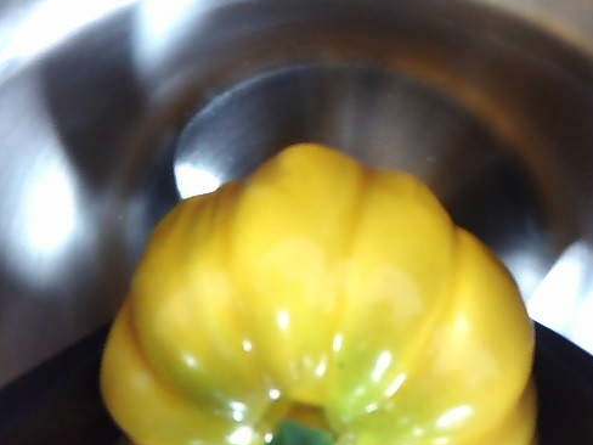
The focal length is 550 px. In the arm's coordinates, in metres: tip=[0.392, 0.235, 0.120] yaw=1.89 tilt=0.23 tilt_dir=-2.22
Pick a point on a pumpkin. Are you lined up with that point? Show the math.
Pumpkin: pixel (322, 330)
Going straight down, the gripper lands at: (323, 324)
Gap right in the picture ~ 0.005 m
Gap up in the picture ~ 0.019 m
Picture right, in the arm's axes = (cos(yaw), sin(yaw)) = (cos(1.89), sin(1.89)) = (-0.314, 0.949)
Picture up, in the arm's axes = (-sin(yaw), cos(yaw)) = (-0.949, -0.314)
Move = gap right * picture right + gap up * picture up = 0.005 * (-0.314, 0.949) + 0.019 * (-0.949, -0.314) = (-0.020, -0.001) m
Goal = tip + move = (0.392, 0.235) + (-0.020, -0.001) = (0.372, 0.234) m
Length of the move = sqrt((-0.020)**2 + (-0.001)**2) = 0.02002 m
Lined up (within 0.02 m)? 0.02002 >= 0.02, so no
